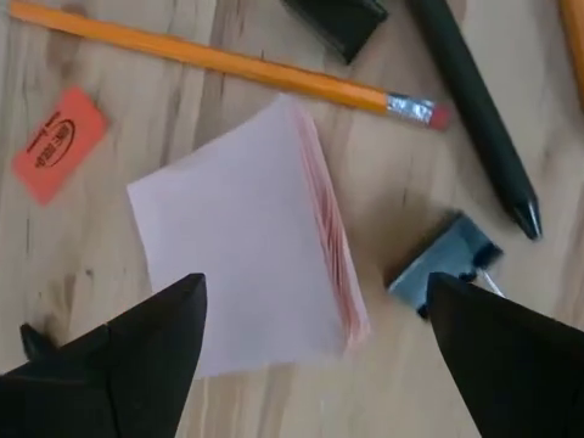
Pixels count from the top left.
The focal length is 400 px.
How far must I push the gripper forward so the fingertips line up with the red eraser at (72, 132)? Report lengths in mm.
62 mm ahead.
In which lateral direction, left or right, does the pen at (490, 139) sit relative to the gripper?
Right, that's it.
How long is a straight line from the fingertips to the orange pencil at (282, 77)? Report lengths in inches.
Estimated at 2.9 in.
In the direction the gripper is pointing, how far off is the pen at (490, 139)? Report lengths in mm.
25 mm forward.
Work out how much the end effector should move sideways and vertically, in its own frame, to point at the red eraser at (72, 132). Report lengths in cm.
The alignment correction needed for the red eraser at (72, 132) in the tool frame is 9.5 cm to the left and 3.4 cm up.
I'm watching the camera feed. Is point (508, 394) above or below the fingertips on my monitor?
In the 2D image, point (508, 394) is below the fingertips.
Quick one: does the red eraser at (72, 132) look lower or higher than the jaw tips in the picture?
The red eraser at (72, 132) is higher in the picture.
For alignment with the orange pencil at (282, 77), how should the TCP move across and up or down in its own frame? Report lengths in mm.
It's 12 mm to the left and 54 mm up.
